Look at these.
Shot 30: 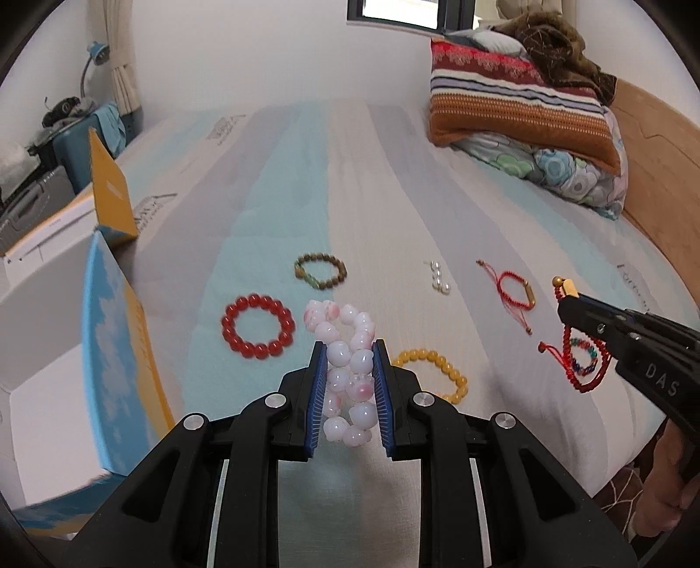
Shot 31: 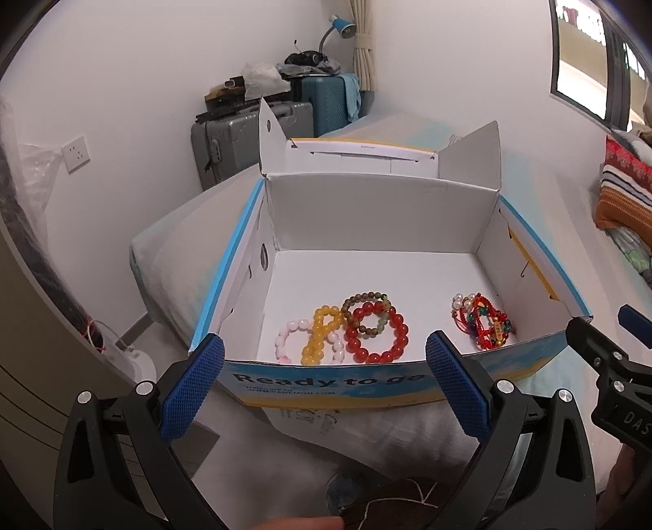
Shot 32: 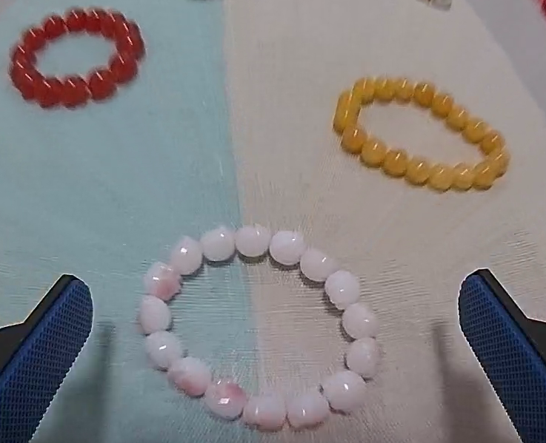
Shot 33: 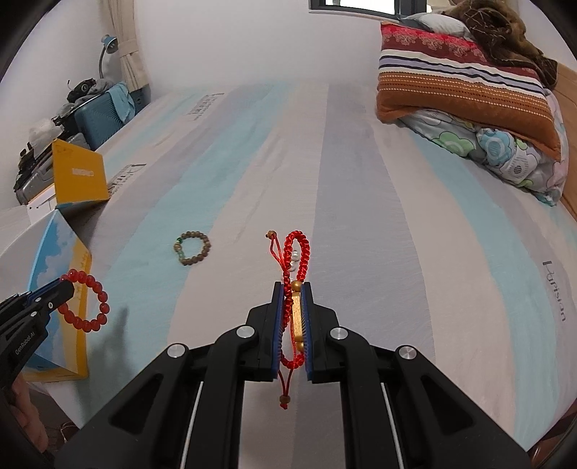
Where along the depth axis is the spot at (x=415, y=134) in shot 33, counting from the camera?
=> 60.1 cm, roughly.
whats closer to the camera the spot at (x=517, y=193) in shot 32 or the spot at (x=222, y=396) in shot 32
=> The spot at (x=222, y=396) in shot 32, I think.
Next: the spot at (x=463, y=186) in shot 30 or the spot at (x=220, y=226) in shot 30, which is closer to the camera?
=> The closer one is the spot at (x=220, y=226) in shot 30.
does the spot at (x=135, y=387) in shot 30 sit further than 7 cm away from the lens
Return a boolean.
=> True
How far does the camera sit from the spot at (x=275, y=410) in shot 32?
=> That's 12.4 cm.
